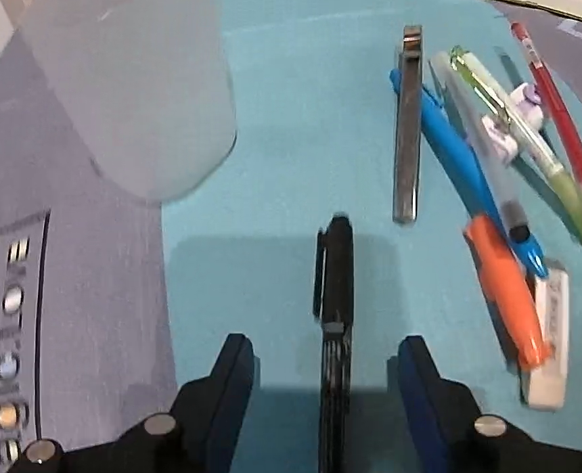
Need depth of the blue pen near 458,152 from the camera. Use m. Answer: 0.17
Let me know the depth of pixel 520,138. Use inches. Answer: 7
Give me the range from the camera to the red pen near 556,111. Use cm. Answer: 17
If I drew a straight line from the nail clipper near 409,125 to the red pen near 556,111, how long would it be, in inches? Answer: 3
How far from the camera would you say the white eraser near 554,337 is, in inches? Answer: 5
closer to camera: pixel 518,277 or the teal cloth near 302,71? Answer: pixel 518,277
